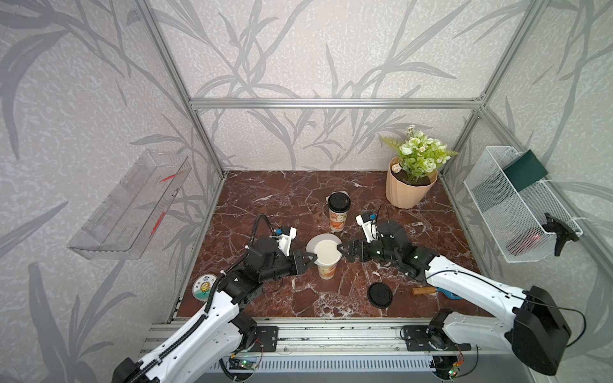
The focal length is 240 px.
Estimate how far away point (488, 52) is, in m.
0.83
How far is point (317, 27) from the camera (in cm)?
77.7
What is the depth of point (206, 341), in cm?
49.2
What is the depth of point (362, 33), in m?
0.79
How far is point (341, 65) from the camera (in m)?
0.87
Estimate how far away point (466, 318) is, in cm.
60.2
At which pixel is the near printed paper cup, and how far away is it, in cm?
(338, 220), 91.9 cm
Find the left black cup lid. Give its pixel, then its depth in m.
(337, 202), 0.881 m
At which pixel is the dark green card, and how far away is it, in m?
(522, 173), 0.733 m
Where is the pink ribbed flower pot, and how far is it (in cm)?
(402, 191), 97.2 cm
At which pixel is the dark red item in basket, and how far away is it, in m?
(528, 237), 0.627 m
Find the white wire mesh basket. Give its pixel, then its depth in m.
(533, 219), 0.610 m
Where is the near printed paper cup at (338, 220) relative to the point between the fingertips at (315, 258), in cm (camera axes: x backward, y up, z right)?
-17.5, 10.0, 8.4
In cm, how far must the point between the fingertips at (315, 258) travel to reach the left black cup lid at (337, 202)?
23.3
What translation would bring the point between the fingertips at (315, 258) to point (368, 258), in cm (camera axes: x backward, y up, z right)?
3.1, 1.0, 16.1
